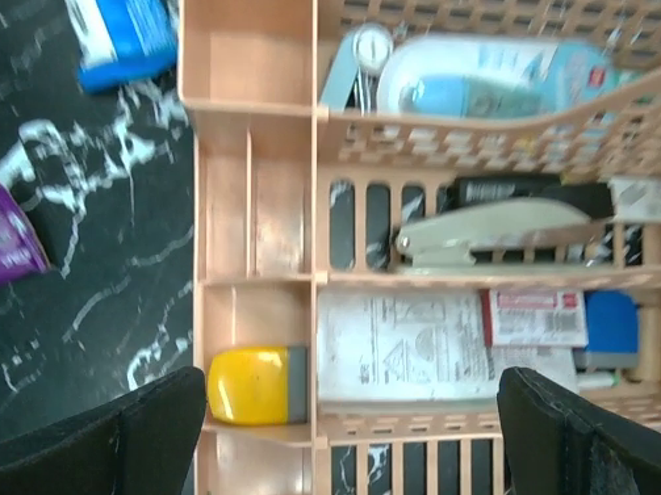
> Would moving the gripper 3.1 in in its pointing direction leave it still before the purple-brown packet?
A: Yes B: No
A
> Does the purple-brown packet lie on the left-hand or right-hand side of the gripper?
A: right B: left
B
